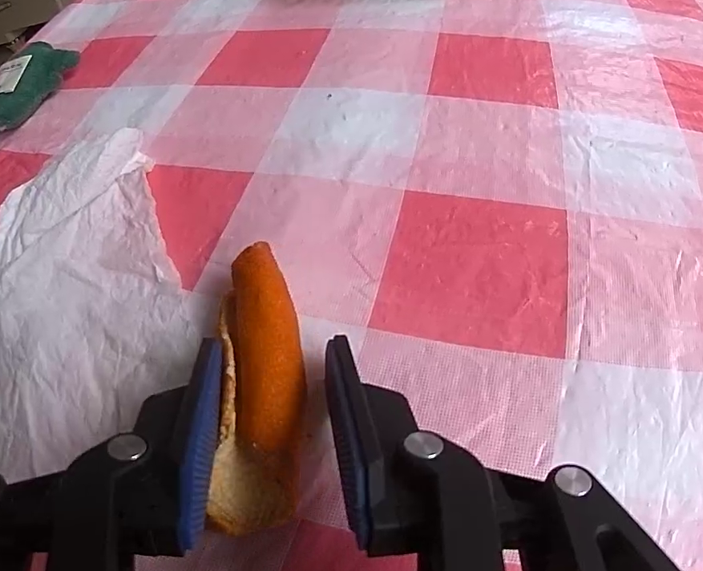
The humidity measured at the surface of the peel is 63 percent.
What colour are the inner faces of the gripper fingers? Blue.
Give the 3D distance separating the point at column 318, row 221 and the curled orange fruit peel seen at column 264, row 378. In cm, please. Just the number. 6.4
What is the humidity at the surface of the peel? The humidity at the surface of the peel is 63 percent.
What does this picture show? A black two-fingered gripper is positioned around a curled piece of orange peel on a red and white checked tablecloth, with a crumpled white paper towel to the left and a green object in the upper left.
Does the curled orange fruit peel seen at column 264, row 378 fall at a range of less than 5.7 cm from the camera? Nope.
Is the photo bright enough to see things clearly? Yes, it is well lit.
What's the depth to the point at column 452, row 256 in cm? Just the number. 14.7
